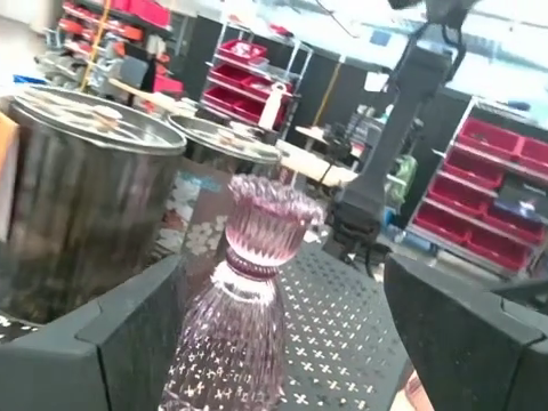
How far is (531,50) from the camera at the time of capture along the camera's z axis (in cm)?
352.9

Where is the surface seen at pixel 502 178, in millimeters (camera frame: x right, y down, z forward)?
(2073, -243, 3449)

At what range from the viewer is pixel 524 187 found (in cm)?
338.1

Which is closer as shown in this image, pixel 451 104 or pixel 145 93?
pixel 145 93

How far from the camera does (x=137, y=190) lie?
0.513 ft

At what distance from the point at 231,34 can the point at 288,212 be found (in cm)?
498.8

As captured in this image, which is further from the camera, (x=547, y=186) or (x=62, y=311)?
(x=547, y=186)

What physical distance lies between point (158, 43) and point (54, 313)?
9.238 ft

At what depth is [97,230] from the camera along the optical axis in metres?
0.152

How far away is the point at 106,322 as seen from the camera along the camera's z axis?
0.064m

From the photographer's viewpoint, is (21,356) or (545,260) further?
(545,260)

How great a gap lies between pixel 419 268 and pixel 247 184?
0.249 feet

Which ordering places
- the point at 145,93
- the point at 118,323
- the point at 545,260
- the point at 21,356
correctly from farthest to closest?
the point at 545,260
the point at 145,93
the point at 118,323
the point at 21,356

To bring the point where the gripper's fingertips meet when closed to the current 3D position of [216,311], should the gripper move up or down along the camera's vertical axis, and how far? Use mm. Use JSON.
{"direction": "down", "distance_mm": 24}

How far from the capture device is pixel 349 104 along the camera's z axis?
4.295m

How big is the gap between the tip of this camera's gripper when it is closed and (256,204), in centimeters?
3.9

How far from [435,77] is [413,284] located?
613mm

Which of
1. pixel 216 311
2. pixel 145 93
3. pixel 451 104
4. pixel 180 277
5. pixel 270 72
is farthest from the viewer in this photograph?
pixel 270 72

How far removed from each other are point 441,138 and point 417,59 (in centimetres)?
336.5

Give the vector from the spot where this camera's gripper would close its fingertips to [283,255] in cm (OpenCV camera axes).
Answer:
(-0.1, 0.0, 4.2)

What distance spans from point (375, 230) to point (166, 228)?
1.551ft

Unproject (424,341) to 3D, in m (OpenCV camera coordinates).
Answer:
(0.035, 0.032, 0.087)

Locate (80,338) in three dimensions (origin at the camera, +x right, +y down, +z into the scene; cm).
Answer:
(-3.1, 2.1, 5.7)

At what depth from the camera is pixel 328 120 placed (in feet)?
14.357

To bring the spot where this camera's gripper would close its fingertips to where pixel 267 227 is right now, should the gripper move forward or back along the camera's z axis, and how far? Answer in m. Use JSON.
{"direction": "forward", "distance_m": 0.034}

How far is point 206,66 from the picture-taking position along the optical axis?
4713 millimetres

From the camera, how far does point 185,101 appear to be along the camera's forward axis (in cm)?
252.5
